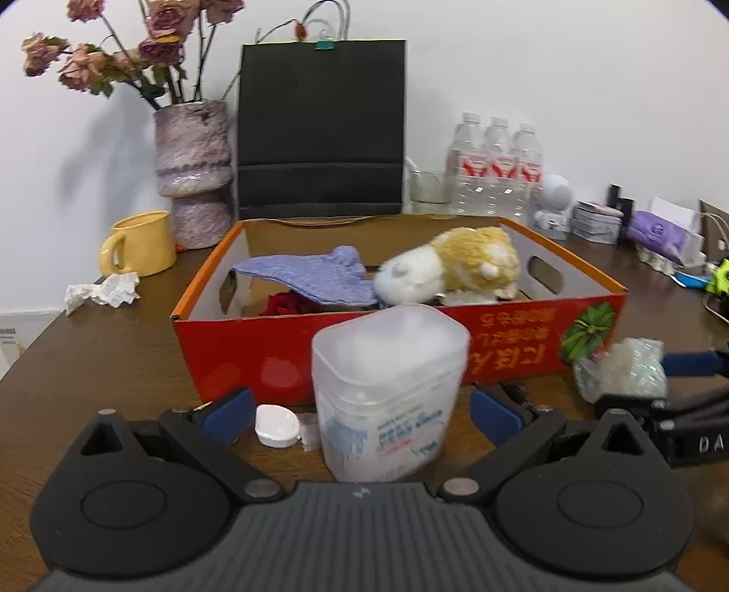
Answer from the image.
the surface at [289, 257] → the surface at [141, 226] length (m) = 0.261
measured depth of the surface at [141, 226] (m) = 0.384
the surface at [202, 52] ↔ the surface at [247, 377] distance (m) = 0.460
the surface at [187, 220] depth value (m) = 0.488
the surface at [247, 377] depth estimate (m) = 0.195
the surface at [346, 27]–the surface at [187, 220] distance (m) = 0.444
